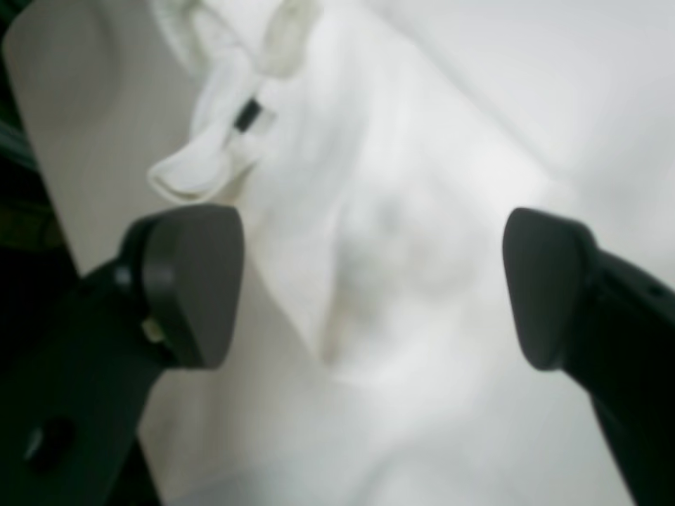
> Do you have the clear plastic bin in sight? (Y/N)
N
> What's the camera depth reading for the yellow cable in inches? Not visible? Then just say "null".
null
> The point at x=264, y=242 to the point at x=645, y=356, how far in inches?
approx 10.3 inches
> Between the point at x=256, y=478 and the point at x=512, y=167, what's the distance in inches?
Roughly 10.1 inches.
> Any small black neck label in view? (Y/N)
Y
